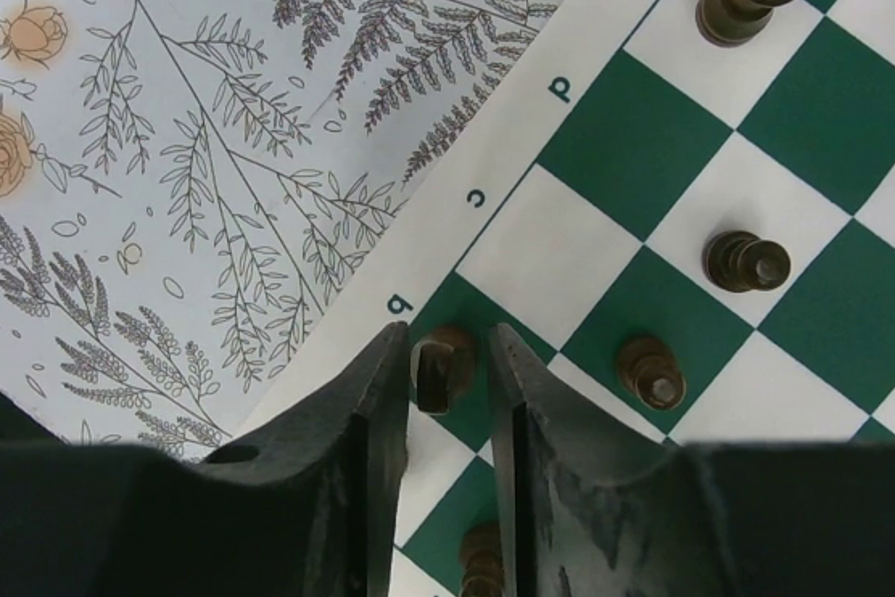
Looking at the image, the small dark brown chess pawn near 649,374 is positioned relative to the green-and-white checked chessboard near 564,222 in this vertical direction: down.
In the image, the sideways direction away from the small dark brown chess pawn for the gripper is left.
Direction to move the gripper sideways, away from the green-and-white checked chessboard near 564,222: left.
